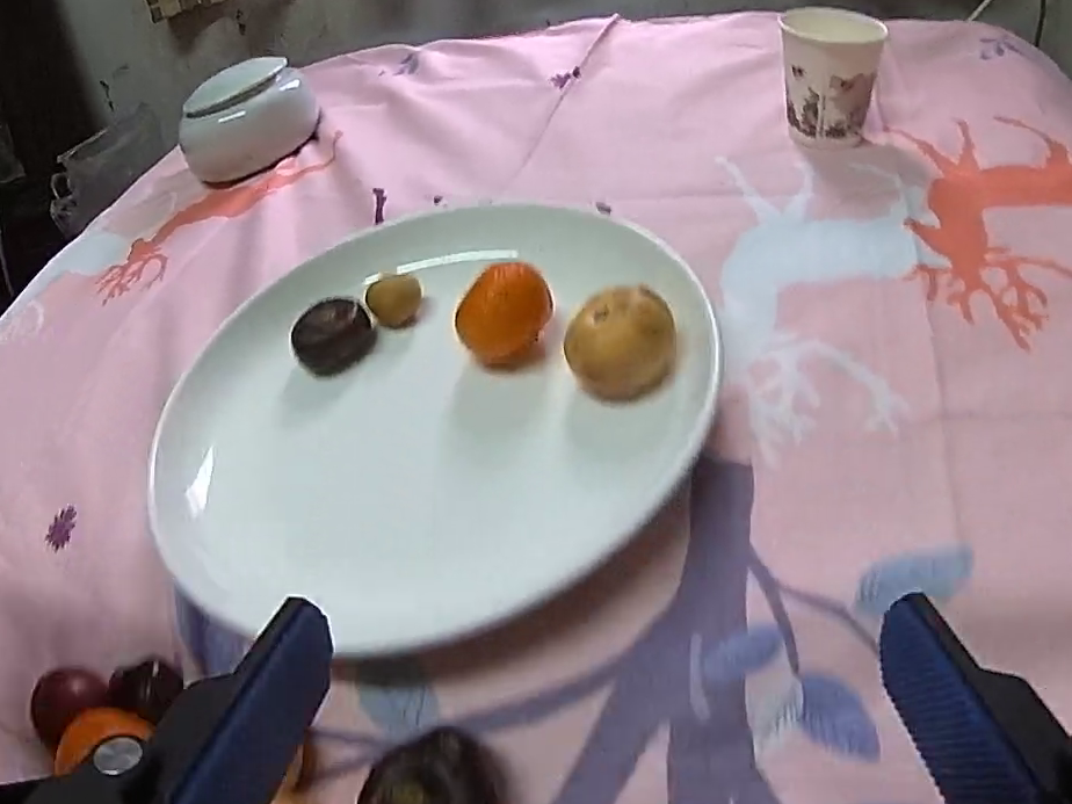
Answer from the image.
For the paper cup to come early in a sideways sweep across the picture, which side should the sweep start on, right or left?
right
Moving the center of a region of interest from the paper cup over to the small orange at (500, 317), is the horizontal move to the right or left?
left
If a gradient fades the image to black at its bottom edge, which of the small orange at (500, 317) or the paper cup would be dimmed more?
the small orange
